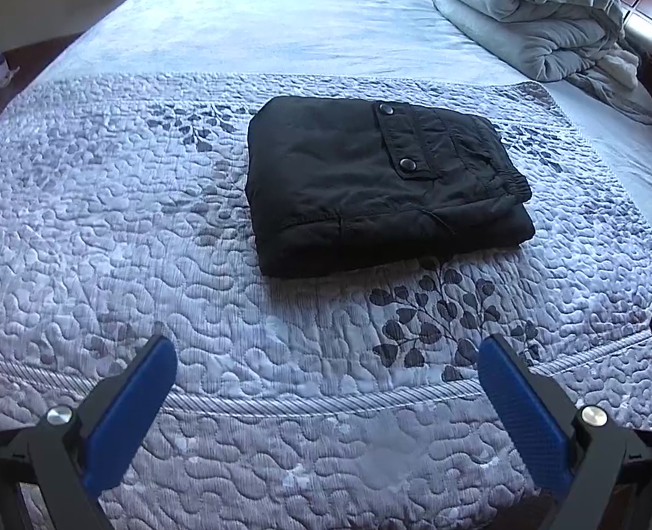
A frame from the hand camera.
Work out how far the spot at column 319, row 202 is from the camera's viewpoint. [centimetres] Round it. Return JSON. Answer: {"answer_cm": 33}
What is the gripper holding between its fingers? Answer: The gripper isn't holding anything.
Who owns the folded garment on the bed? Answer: Can't tell from the photo.
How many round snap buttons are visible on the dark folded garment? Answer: Two round snap buttons are visible.
